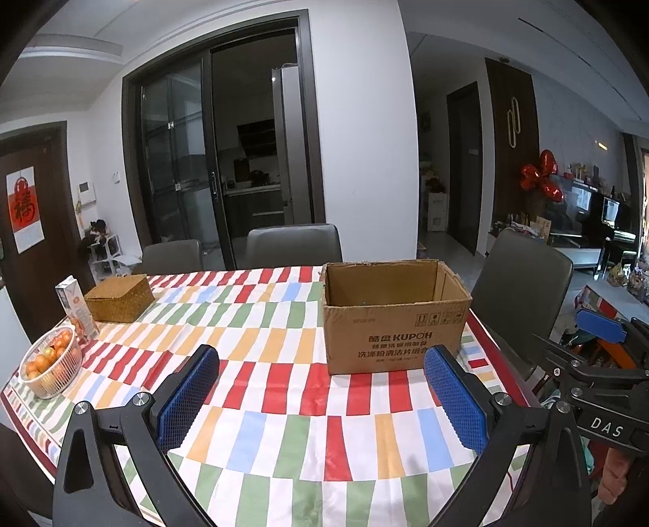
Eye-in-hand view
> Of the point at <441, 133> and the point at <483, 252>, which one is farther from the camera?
point at <441, 133>
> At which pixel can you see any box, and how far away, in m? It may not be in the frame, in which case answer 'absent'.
<396, 320>, 0.3m
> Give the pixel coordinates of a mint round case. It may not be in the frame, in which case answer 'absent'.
absent
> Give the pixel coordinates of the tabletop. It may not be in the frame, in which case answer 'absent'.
<260, 337>
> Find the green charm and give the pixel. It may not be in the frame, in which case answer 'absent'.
absent
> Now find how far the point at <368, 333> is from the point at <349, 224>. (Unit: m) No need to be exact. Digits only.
1.2
